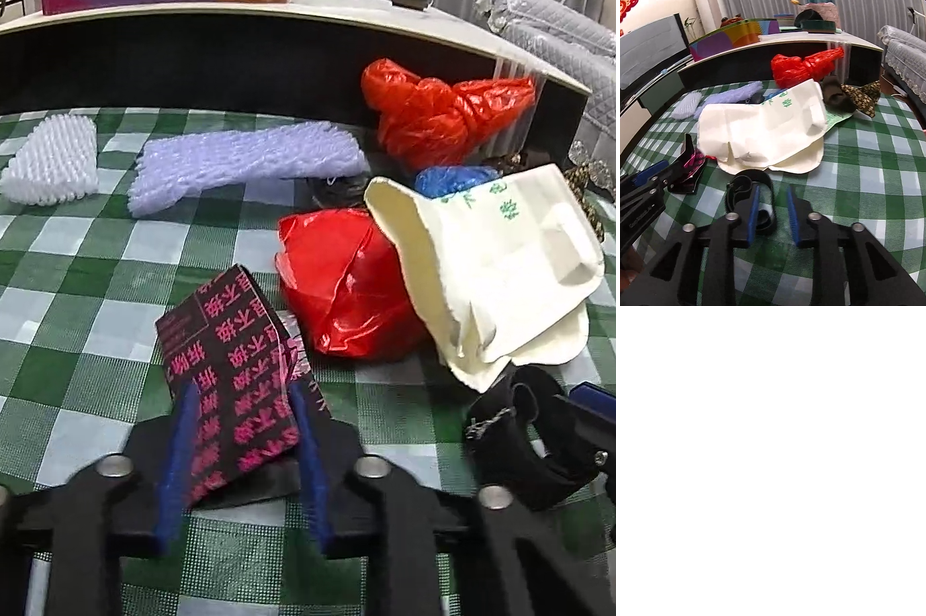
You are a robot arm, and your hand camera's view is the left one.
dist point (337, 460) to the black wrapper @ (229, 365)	57 mm
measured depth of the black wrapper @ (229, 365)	133 mm
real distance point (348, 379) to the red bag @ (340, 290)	36 mm
